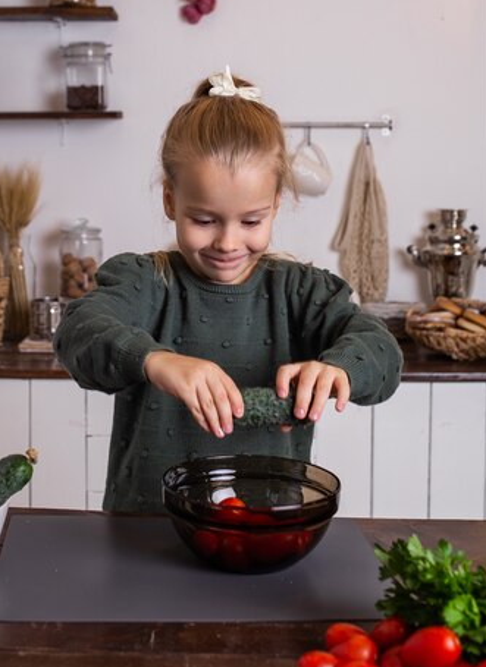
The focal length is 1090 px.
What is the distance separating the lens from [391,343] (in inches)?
55.5

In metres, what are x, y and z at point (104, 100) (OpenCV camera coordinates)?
(-0.36, -0.60, 2.78)

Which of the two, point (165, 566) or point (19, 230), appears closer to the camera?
point (165, 566)

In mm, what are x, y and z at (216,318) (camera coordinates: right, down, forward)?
(-39, -22, 1584)

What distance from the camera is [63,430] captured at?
2.46 m

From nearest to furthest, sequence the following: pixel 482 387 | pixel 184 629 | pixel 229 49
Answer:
pixel 184 629 → pixel 482 387 → pixel 229 49

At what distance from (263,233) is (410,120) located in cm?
159

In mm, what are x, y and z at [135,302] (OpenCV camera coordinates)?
(-153, -44, 1549)

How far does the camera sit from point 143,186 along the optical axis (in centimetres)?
289

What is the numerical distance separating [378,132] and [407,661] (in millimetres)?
2180

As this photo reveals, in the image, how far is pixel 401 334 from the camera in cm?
273

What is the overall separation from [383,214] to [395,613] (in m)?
2.01

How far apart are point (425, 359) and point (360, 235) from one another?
486mm

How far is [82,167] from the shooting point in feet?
9.47

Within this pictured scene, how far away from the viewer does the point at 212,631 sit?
39.8 inches

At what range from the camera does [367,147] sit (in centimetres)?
287

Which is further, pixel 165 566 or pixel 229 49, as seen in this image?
pixel 229 49

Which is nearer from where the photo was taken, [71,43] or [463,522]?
[463,522]

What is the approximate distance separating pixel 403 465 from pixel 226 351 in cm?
100

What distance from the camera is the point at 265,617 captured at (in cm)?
104

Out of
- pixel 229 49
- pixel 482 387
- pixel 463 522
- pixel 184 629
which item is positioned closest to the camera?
pixel 184 629

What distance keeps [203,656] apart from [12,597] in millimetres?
232
